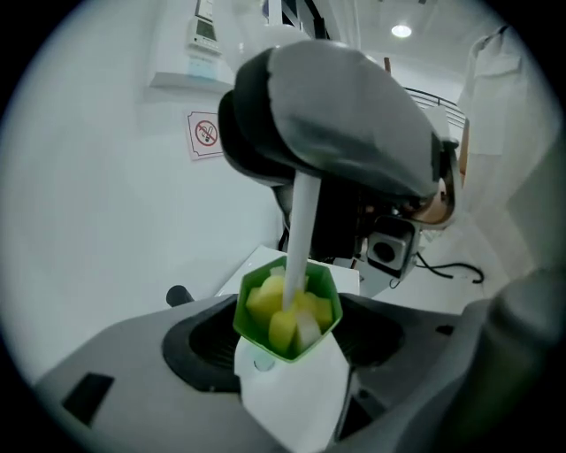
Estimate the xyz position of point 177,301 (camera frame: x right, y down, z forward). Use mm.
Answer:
(-185, 130, 176)

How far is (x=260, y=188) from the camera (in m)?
0.50

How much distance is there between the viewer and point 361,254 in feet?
0.43

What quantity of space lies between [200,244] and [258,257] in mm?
232

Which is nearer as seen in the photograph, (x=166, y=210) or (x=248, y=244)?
(x=166, y=210)

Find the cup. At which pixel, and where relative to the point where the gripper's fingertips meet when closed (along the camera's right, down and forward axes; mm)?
(283, 327), offset (-8, -3, -54)

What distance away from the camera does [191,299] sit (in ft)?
0.66

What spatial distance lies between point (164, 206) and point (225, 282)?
0.31m

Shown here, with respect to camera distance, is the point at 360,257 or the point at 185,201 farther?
the point at 185,201

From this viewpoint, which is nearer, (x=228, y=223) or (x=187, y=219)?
(x=187, y=219)

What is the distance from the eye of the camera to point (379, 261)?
4.33 inches

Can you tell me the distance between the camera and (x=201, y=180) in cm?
28.5

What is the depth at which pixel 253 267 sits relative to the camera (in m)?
0.45

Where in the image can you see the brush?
(301,221)

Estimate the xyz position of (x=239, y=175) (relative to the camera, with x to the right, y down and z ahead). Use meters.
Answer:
(-0.142, -0.161, 0.394)

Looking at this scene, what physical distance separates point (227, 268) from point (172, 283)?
185mm

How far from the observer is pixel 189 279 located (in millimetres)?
295

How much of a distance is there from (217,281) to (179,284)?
0.426ft

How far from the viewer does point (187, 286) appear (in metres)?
0.29
